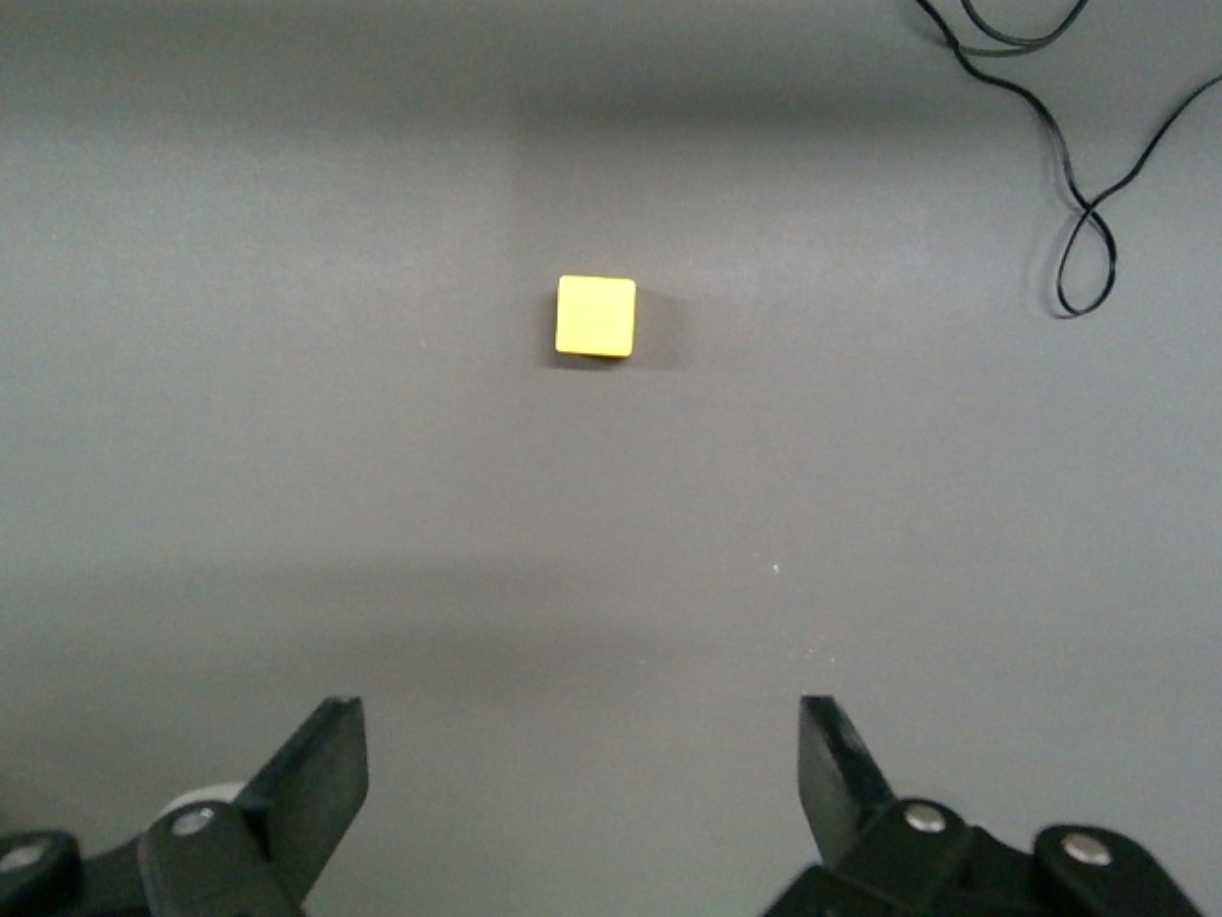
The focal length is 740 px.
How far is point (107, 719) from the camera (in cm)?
60.0
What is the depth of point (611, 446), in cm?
55.0
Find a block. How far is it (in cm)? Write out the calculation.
Location: (594, 316)
Endpoints: (555, 314), (634, 319)
Size in the image = sqrt((634 - 555)**2 + (319 - 314)**2) = 79 px
Actual size ~ 5.2 cm
Distance = focal length * actual size / size in the image = 740 * 5.2 / 79 = 48.7 cm
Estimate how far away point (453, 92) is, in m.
0.519
